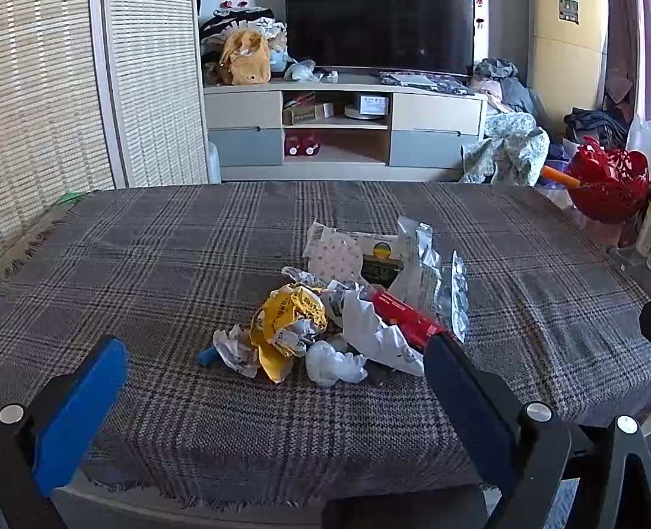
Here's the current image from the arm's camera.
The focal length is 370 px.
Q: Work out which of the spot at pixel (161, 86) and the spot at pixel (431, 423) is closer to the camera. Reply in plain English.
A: Weighing the spot at pixel (161, 86) against the spot at pixel (431, 423) for camera distance, the nearer is the spot at pixel (431, 423).
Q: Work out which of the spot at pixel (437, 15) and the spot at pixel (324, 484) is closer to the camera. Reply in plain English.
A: Weighing the spot at pixel (437, 15) against the spot at pixel (324, 484) for camera distance, the nearer is the spot at pixel (324, 484).
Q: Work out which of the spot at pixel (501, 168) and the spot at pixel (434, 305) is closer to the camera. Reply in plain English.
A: Weighing the spot at pixel (501, 168) against the spot at pixel (434, 305) for camera distance, the nearer is the spot at pixel (434, 305).
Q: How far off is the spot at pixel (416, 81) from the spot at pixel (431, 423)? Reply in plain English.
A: The straight-line distance between the spot at pixel (431, 423) and the spot at pixel (416, 81) is 1643 millimeters.
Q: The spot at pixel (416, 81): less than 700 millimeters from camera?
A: no
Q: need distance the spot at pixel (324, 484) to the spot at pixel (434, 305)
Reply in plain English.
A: The direct distance between the spot at pixel (324, 484) and the spot at pixel (434, 305) works out to 201 millimeters.
